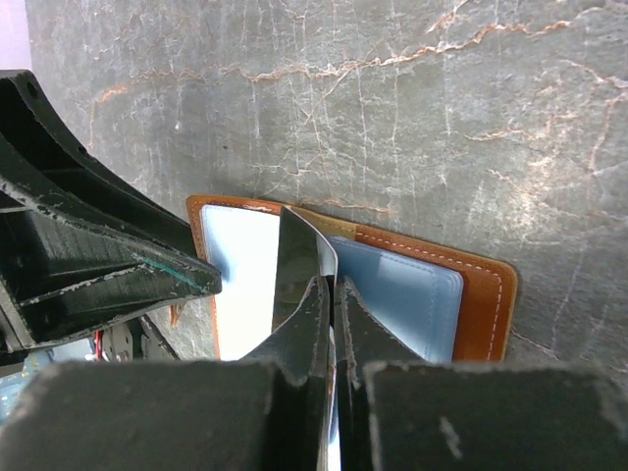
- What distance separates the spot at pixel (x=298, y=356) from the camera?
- ~0.080 m
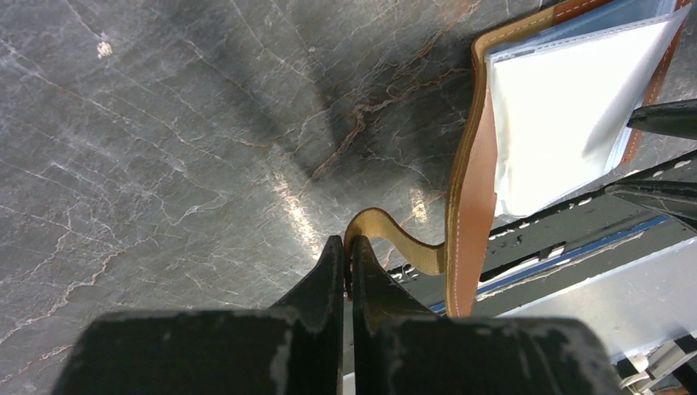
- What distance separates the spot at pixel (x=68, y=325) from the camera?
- ~0.169 m
